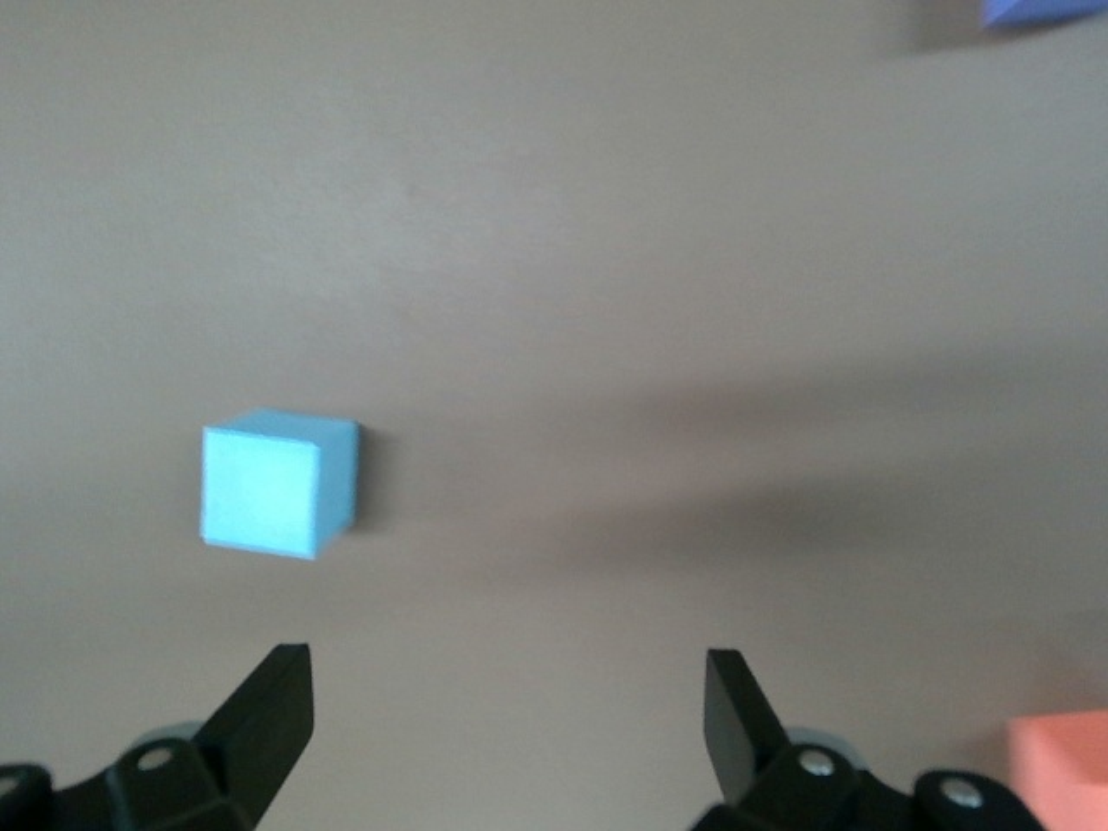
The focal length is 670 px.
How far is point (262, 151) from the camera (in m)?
0.367
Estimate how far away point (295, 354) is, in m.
0.388
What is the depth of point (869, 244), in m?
0.357
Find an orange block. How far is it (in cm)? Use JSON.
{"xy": [1058, 771], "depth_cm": 37.7}
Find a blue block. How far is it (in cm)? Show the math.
Pixel: (274, 483)
Opposite edges: (201, 478), (356, 489)
Span in pixels = √((356 − 201)² + (489 − 478)²) = 155 px
Physical span ≈ 8.4 cm
Depth = focal length × physical span / span in pixels = 670 × 8.4 / 155 = 36.3 cm
